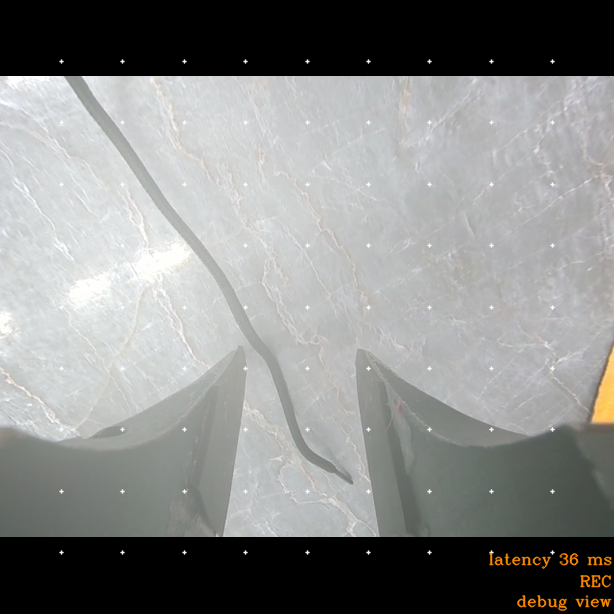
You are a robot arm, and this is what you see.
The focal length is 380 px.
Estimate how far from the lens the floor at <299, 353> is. 16 cm
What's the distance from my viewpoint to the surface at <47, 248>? 13 cm
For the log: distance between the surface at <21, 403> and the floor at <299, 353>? 12 cm
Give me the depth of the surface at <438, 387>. 18 cm
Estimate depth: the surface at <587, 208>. 15 cm
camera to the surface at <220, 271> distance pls 14 cm
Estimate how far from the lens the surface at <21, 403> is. 15 cm
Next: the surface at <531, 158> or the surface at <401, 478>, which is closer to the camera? the surface at <401, 478>
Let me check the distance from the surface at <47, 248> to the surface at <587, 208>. 21 cm
